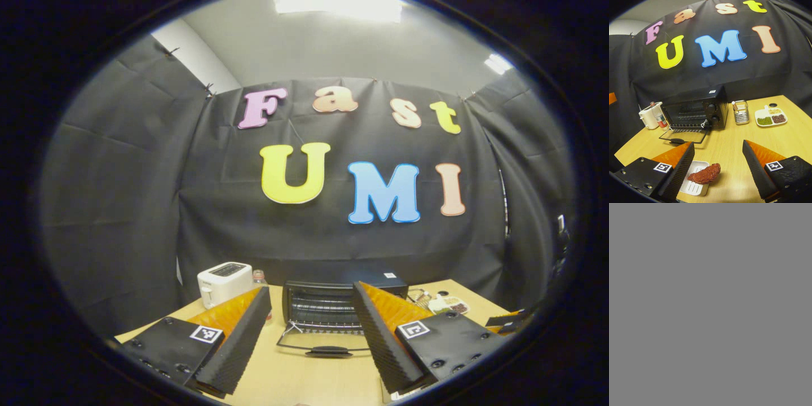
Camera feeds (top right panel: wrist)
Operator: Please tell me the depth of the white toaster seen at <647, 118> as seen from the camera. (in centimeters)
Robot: 59.7 cm
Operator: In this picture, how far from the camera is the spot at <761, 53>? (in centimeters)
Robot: 53.8 cm
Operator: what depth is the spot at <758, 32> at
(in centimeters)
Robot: 47.9 cm
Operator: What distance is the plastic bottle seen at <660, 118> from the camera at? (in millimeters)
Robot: 554 mm
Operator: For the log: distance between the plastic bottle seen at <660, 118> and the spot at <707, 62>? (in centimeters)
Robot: 55.2 cm
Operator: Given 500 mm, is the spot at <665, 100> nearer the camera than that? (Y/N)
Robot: N
